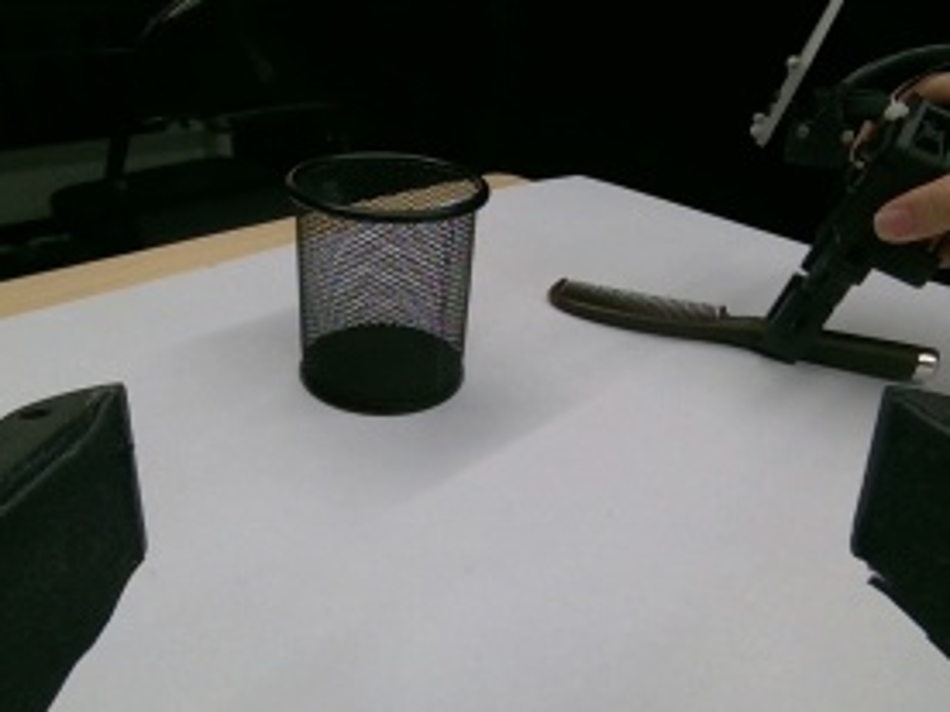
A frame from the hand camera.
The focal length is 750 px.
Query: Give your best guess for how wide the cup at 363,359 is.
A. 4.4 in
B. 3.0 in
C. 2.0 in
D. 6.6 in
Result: B
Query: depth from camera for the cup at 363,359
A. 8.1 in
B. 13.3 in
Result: B
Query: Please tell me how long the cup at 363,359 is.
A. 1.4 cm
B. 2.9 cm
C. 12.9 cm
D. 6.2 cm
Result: C
